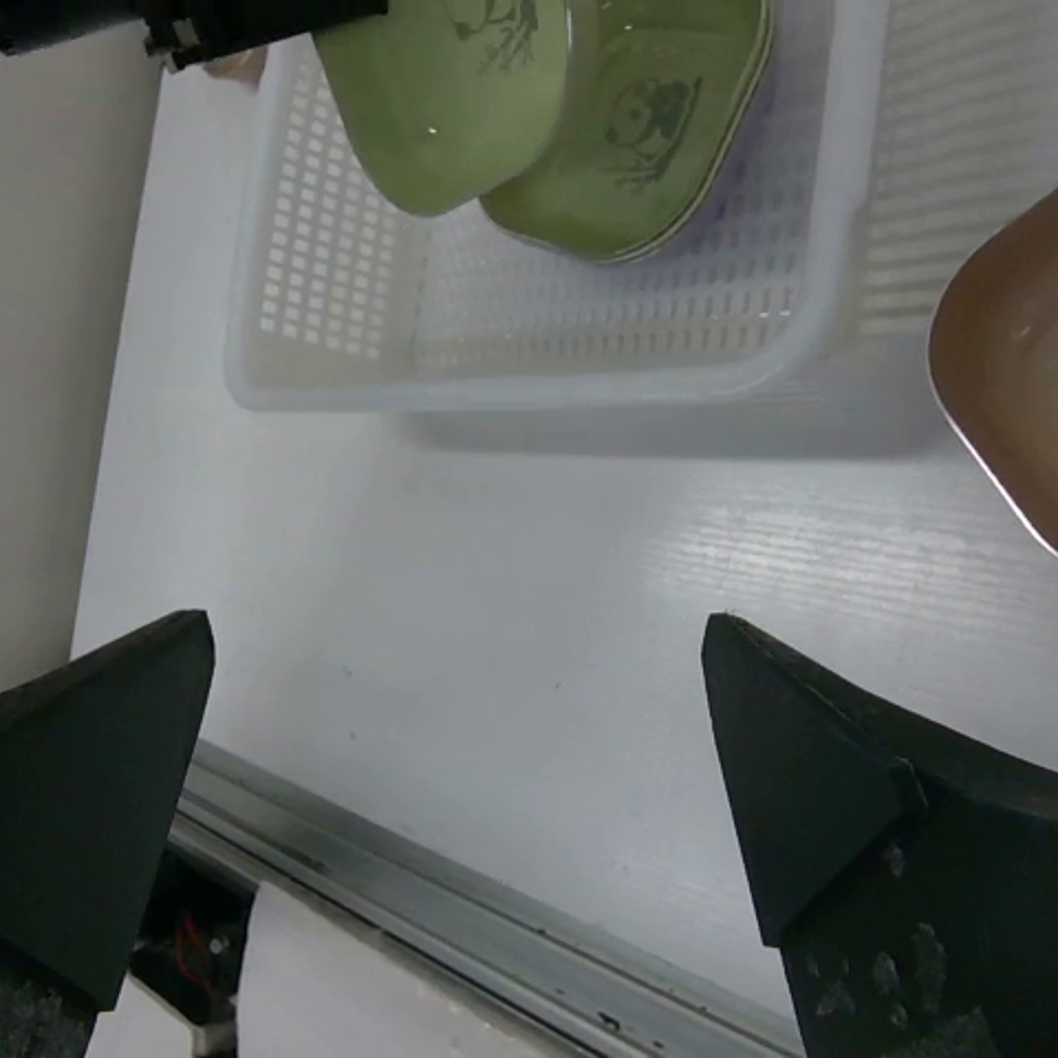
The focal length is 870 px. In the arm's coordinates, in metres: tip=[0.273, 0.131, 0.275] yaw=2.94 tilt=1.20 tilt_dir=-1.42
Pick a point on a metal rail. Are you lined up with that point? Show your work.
Metal rail: pixel (490, 946)
Going straight down, the gripper lands at: (909, 667)
Gap right in the image ≈ -0.221 m
Gap up in the image ≈ -0.143 m
Image right, in the arm's axes = (cos(yaw), sin(yaw)) = (cos(2.94), sin(2.94)) = (-0.980, 0.200)
Image up, in the arm's axes = (-sin(yaw), cos(yaw)) = (-0.200, -0.980)
Move = gap right × image right + gap up × image up = -0.221 × (-0.980, 0.200) + (-0.143) × (-0.200, -0.980) = (0.245, 0.096) m
New position = tip + move = (0.273, 0.131) + (0.245, 0.096) = (0.518, 0.227) m
Distance to move = √(0.245² + 0.096²) = 0.263 m
Lined up (within 0.02 m)? 0.263 ≥ 0.02, so no
